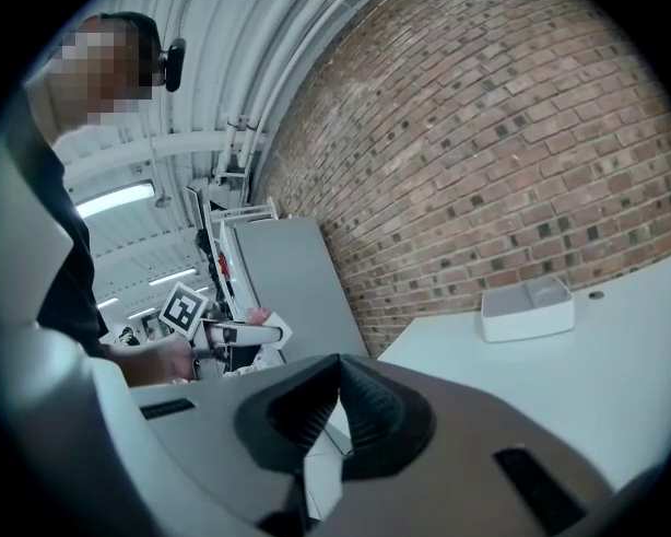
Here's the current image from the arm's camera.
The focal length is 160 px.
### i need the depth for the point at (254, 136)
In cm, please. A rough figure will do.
I'd estimate 116cm.

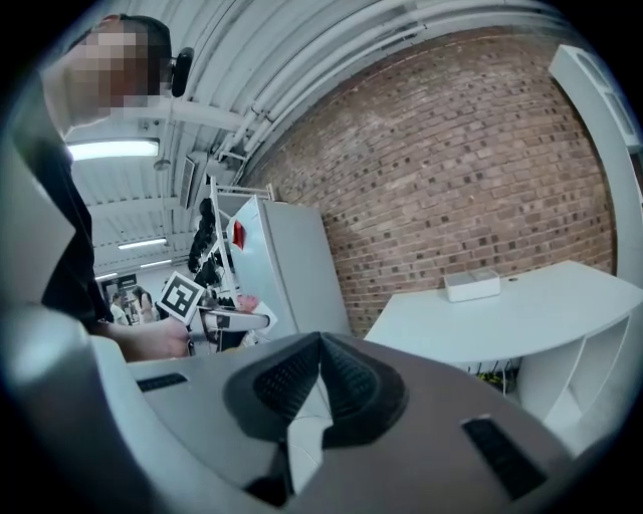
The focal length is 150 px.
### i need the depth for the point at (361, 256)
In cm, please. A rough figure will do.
I'd estimate 109cm.

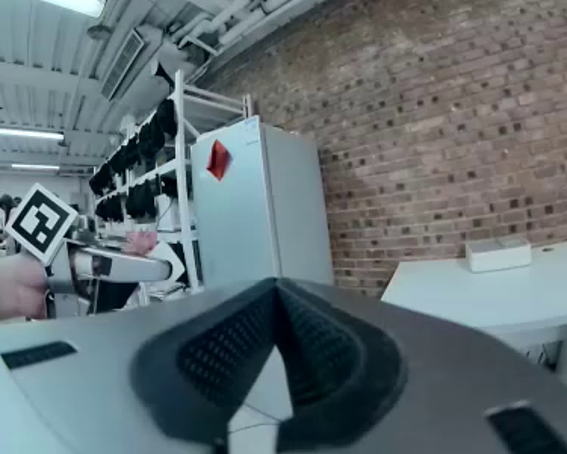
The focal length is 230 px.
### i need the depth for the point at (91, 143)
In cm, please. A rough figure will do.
I'd estimate 342cm.

